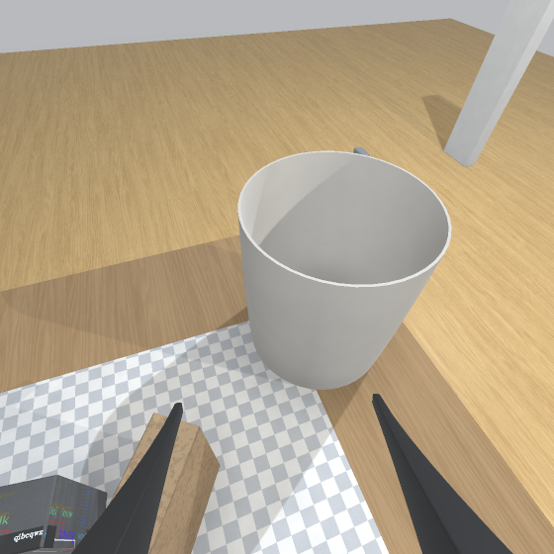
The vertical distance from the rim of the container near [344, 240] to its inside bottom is 0.15m.
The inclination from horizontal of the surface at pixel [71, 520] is 90 degrees.
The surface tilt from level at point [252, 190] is 90 degrees.
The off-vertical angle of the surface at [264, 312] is 1 degree.
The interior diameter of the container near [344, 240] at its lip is 0.13m.
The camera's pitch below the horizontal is 50 degrees.
